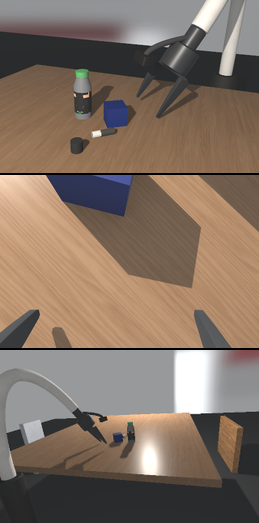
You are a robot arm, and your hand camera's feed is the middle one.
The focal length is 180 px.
pre-approach fingertip alignment for the block seen at (91, 177): left 1.1 centimetres and up 7.6 centimetres
distance from camera to the block seen at (91, 177): 9.3 centimetres
